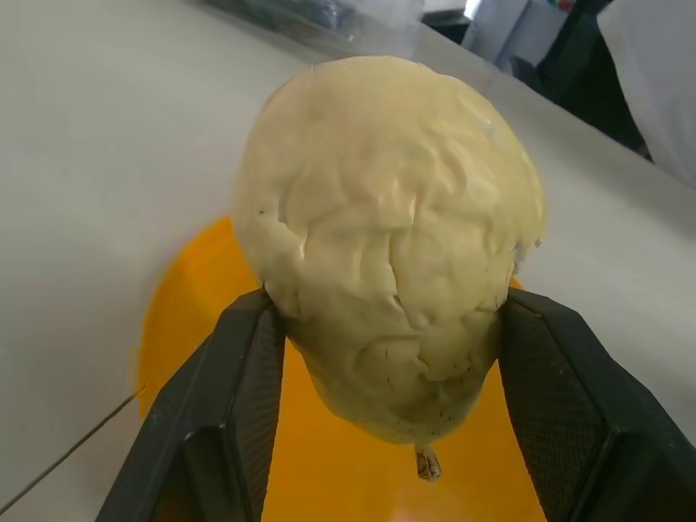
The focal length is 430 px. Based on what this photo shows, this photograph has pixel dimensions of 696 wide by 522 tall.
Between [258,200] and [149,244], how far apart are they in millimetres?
135

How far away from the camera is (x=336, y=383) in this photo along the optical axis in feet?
0.281

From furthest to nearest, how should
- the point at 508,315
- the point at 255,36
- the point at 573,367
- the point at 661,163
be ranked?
the point at 661,163 > the point at 255,36 > the point at 508,315 > the point at 573,367

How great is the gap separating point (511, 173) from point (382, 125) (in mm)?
26

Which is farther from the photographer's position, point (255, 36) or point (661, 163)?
point (661, 163)

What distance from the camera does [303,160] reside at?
77 mm

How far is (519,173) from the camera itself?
8.2 cm

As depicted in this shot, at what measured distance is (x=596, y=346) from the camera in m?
0.069

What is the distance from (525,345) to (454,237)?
25 mm

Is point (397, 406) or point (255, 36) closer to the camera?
point (397, 406)

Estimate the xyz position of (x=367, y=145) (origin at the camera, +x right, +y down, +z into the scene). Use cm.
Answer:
(0.3, -2.0, 7.5)

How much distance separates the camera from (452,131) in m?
0.077

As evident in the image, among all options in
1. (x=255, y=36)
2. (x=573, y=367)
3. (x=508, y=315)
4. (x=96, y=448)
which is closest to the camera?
(x=573, y=367)

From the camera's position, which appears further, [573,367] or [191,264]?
[191,264]

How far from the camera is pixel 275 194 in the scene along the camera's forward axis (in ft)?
0.261

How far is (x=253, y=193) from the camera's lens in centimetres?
8.3

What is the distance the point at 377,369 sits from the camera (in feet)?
0.262

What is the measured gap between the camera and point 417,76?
82 mm

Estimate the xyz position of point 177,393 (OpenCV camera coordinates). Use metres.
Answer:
(-0.025, 0.019, 0.064)

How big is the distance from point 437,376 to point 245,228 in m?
0.047

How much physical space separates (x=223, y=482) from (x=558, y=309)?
0.206 ft

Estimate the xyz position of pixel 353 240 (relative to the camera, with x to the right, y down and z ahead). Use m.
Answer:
(0.001, -0.004, 0.073)

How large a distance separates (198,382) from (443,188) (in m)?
0.050
